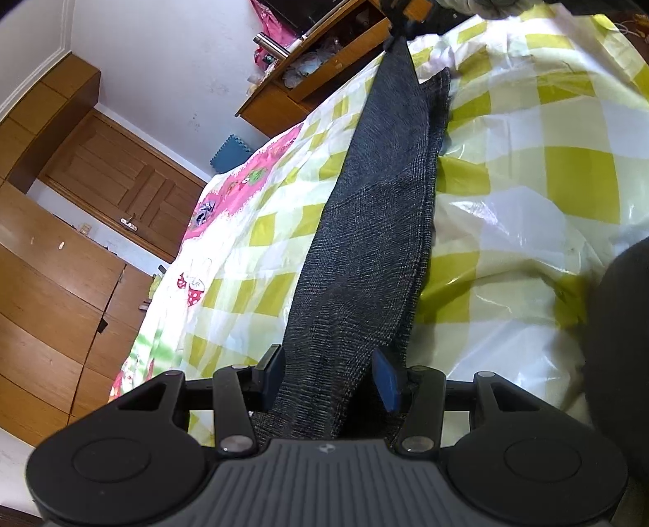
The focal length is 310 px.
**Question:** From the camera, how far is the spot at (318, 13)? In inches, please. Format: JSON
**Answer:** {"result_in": 44.1}

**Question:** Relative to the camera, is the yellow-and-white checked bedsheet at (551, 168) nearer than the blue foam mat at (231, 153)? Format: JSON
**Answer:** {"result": true}

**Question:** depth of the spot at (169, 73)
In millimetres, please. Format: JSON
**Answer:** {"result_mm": 1717}

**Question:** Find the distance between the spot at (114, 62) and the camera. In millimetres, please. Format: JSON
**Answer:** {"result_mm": 1640}

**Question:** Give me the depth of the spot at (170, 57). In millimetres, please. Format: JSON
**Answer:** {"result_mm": 1582}

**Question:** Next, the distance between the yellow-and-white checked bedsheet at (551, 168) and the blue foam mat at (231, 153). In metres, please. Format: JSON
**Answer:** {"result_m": 2.516}

